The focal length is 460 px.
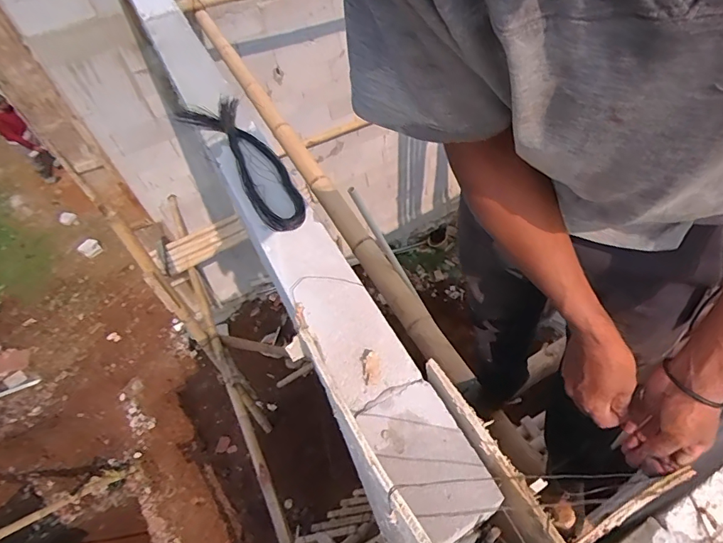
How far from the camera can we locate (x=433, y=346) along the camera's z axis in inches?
55.25

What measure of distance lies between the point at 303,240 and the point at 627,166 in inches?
20.62

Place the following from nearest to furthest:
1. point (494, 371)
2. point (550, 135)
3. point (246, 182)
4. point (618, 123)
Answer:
1. point (618, 123)
2. point (550, 135)
3. point (246, 182)
4. point (494, 371)

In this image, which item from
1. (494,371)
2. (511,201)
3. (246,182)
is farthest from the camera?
(494,371)

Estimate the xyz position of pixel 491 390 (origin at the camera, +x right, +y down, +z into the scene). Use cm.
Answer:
(33.4, 29.9, 114.1)

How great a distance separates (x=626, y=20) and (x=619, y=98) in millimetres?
40

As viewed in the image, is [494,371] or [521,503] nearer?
[521,503]

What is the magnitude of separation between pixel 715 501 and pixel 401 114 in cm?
48.3

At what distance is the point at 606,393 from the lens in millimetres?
457

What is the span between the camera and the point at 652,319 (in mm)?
541

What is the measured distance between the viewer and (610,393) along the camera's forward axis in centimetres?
45.7

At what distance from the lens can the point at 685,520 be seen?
16.72 inches

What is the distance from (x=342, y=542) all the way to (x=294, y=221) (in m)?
2.32

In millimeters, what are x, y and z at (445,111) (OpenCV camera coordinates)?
(62, -117, 323)

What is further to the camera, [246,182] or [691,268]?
[246,182]

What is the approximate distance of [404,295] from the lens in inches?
59.49

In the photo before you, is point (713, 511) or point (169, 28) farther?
point (169, 28)

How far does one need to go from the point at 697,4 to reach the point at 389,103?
22.1 cm

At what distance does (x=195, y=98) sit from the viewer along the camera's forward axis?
1.25 metres

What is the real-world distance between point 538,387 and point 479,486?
32.42 inches

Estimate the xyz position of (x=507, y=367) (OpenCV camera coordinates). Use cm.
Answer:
(37.6, 24.4, 114.4)

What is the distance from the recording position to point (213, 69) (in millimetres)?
1323

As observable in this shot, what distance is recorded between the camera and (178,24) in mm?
1222
